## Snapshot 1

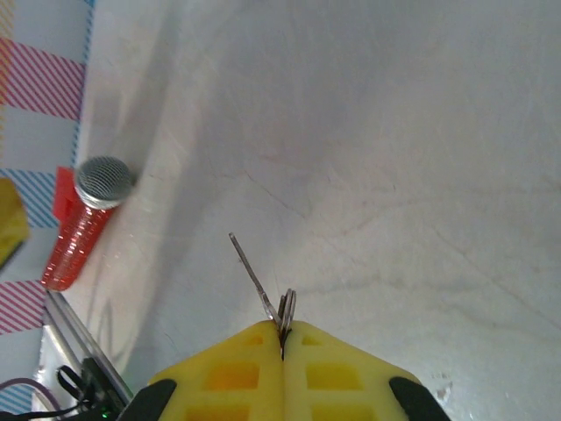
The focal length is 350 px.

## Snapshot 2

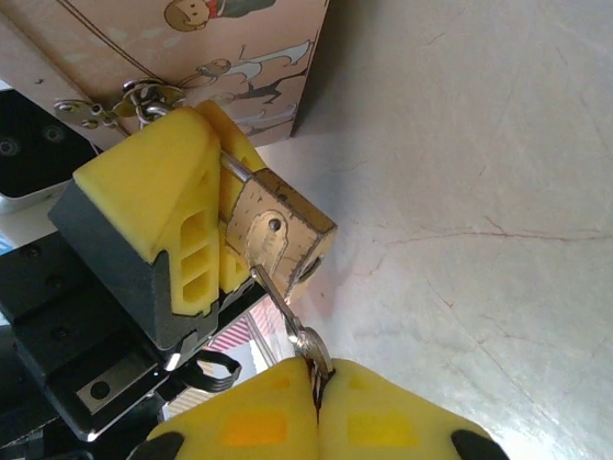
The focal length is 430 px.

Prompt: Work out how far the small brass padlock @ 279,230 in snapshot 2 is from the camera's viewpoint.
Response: 118 mm

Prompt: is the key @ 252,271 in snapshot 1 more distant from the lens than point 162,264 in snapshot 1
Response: no

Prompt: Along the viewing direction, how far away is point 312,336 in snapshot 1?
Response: 82 mm

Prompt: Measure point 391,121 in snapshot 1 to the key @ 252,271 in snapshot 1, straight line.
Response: 123 mm

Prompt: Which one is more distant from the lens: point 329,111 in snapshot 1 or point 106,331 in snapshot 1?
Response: point 106,331 in snapshot 1

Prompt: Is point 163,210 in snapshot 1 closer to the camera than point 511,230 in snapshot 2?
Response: no

